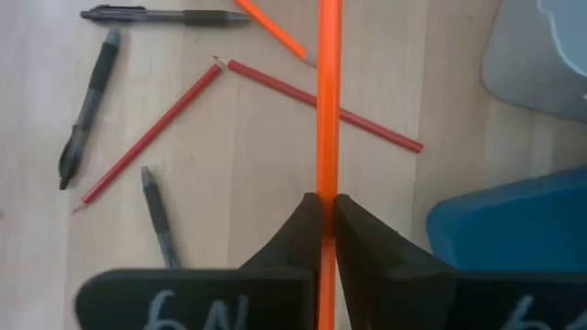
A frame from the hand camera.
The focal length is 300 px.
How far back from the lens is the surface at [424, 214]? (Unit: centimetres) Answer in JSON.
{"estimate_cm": 22.5}

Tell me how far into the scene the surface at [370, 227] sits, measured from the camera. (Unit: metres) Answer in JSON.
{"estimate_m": 0.075}

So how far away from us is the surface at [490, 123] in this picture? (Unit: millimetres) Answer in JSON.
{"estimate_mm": 220}

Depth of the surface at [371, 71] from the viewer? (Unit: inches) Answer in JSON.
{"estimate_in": 8.9}

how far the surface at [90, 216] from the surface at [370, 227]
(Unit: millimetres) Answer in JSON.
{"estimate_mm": 261}

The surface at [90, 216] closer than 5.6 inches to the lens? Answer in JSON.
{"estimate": false}

